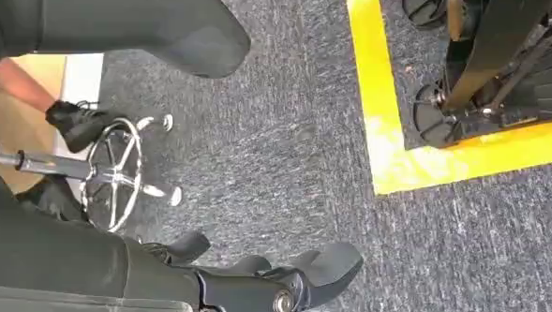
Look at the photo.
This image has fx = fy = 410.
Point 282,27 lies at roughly 84.7 centimetres from the camera.
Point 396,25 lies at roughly 68.5 centimetres from the camera.
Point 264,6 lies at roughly 89.3 centimetres from the camera.
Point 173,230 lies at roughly 93.5 centimetres from the camera.
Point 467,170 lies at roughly 57.2 centimetres from the camera.
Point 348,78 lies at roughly 72.2 centimetres from the camera.
